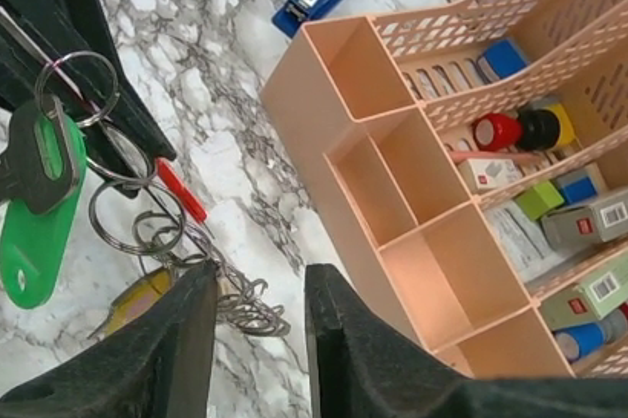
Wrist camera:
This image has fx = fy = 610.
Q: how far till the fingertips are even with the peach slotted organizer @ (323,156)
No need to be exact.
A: Looks like 0.23 metres.
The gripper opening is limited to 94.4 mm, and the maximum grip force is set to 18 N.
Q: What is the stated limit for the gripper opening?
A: The gripper opening is limited to 94.4 mm.
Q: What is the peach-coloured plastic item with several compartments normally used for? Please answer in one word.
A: Storage
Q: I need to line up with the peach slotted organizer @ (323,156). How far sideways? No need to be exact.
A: 0.04 metres to the right, more or less.
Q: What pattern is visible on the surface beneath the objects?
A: The surface has a marble-like pattern of grey veins on a white background.
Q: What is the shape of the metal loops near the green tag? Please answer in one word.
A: Circular
